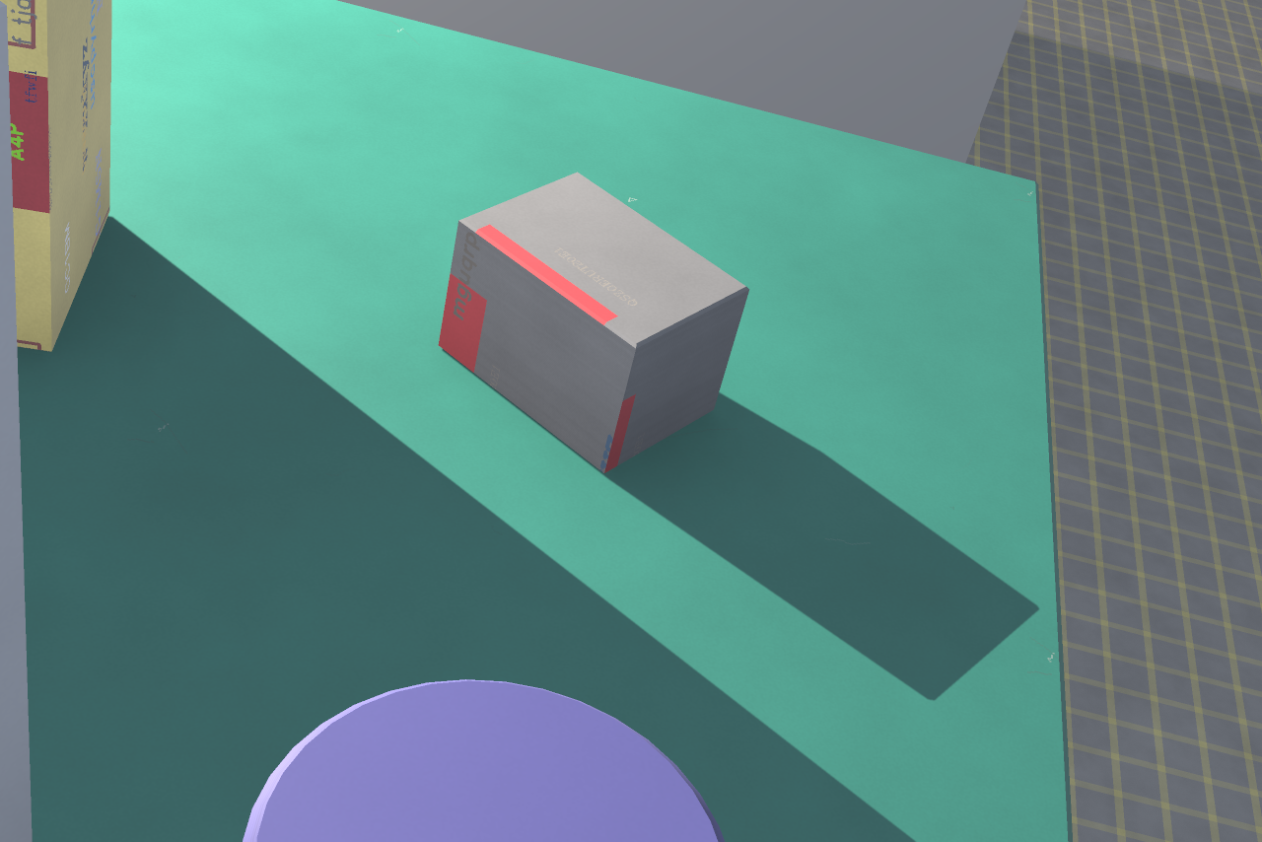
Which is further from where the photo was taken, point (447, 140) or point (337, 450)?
point (447, 140)

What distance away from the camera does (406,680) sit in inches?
15.58

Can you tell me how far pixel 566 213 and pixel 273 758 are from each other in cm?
17.4

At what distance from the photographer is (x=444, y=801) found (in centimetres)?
25.7

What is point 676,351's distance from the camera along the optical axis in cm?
45.4

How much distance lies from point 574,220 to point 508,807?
24.2 cm

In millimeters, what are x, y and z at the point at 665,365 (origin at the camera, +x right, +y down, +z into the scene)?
(9, -14, 453)

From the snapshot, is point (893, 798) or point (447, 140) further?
point (447, 140)

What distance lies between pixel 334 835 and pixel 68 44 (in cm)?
24.7

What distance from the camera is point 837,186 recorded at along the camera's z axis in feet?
1.975

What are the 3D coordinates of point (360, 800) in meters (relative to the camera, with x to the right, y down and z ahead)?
(-0.039, 0.055, 0.254)

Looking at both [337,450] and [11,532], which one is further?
[337,450]

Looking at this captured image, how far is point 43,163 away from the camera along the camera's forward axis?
419 mm

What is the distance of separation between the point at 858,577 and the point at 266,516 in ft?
0.495

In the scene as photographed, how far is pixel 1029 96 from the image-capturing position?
2.560m

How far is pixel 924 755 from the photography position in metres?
0.410

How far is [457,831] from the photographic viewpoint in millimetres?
253
